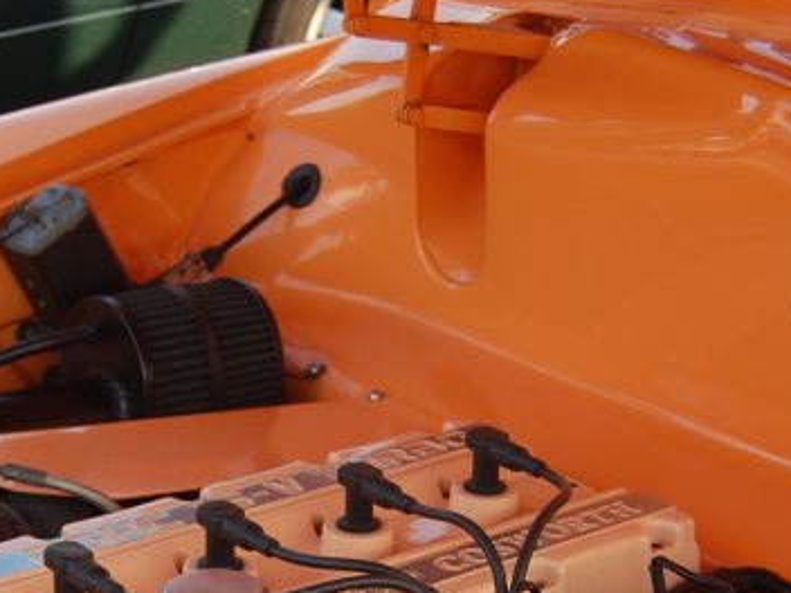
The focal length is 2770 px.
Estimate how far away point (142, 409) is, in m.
2.059
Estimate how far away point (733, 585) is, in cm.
172.3
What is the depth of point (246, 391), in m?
2.073
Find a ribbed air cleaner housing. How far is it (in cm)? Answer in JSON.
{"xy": [180, 349], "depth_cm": 206.6}
